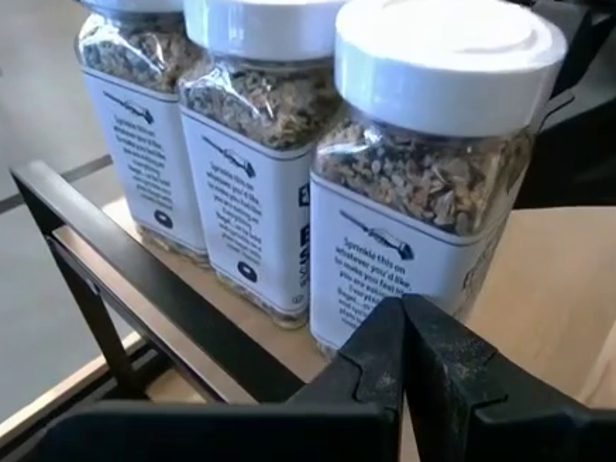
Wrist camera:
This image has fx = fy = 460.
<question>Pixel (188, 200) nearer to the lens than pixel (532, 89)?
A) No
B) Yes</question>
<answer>A) No</answer>
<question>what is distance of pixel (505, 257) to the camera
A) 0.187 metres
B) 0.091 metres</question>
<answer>A) 0.187 metres</answer>
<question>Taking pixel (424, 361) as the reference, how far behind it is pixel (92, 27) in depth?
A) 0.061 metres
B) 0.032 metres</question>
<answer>A) 0.061 metres</answer>
